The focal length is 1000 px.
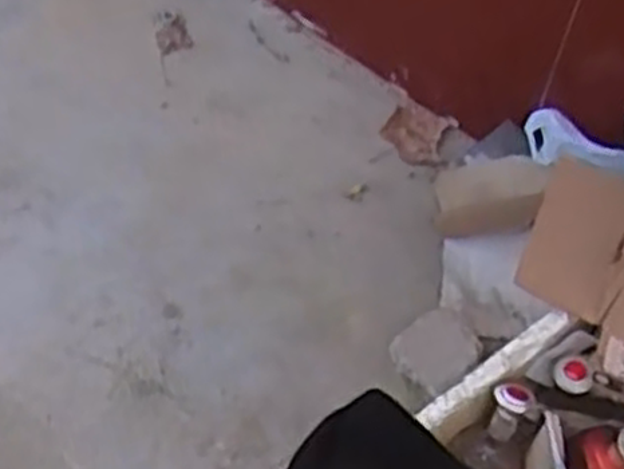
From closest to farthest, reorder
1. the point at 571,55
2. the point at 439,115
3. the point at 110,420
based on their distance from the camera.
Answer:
the point at 110,420
the point at 571,55
the point at 439,115

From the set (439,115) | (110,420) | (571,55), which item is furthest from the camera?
(439,115)

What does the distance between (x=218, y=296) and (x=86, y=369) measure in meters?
0.23

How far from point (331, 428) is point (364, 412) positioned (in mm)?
40

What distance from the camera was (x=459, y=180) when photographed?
5.504 feet

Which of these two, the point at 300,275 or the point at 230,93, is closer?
the point at 300,275

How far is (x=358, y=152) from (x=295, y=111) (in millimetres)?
143

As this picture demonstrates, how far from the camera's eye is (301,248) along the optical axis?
1676mm

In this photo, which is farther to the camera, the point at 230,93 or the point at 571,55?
the point at 230,93

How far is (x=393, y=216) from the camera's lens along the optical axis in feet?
5.66

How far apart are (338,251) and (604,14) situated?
57.5 cm

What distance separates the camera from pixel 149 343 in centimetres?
156.5

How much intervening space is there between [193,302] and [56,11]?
2.174 feet

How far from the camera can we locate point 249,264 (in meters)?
1.65

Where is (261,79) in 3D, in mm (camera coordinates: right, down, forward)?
(-94, -291, 1874)

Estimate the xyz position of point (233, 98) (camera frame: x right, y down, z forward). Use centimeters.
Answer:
(-14.5, -25.1, 184.4)

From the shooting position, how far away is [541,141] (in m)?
1.55

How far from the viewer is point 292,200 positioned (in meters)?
1.74

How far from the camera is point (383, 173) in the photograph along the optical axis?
1.78m

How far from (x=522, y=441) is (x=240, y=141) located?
31.42 inches

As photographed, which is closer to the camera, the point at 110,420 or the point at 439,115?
the point at 110,420

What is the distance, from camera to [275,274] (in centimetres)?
163.3

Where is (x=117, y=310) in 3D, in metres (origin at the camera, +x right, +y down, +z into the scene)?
(-0.309, 0.120, 1.595)
